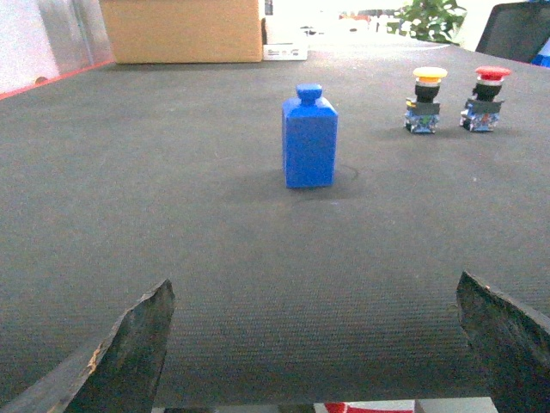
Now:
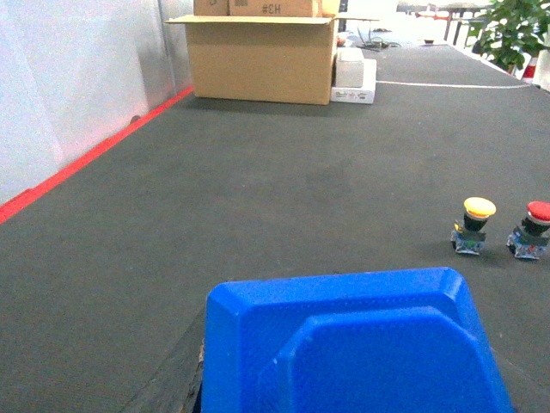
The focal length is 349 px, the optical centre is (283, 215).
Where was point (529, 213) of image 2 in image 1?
[480, 78]
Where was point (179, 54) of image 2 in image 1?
[92, 20]
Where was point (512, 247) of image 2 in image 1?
[466, 123]
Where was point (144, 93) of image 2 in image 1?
[51, 52]
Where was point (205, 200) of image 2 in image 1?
[126, 122]
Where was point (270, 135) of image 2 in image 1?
[200, 81]
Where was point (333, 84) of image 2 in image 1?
[264, 42]
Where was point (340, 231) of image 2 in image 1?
hidden
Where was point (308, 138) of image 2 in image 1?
[242, 80]
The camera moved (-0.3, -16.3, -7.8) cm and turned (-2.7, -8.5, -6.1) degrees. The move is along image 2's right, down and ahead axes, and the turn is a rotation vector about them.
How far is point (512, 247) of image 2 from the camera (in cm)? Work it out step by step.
Same point in image 1: (466, 123)
Lens distortion: small
Without the rotation = (466, 123) rotated by (2.7, 8.5, 6.1) degrees = (552, 120)
Parallax in y = 120 - 247 = -127 px
Pixels from centre = 120 - 215 = -95 px
Depth = (focal length · move down - pixels from centre · move ahead) / parallax = (349 · (-16.3) - (-95) · (-7.8)) / (-127) = (-5688.7 - 741) / (-127) = -6429.7 / (-127) = 50.6 cm
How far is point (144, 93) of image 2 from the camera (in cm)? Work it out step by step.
Same point in image 1: (51, 52)
Lens distortion: small
Without the rotation = (51, 52) rotated by (2.7, 8.5, 6.1) degrees = (133, 25)
Parallax in y = 25 - 93 = -68 px
Pixels from centre = 25 - 215 = -190 px
Depth = (focal length · move down - pixels from centre · move ahead) / parallax = (349 · (-16.3) - (-190) · (-7.8)) / (-68) = (-5688.7 - 1482) / (-68) = -7170.7 / (-68) = 105.5 cm
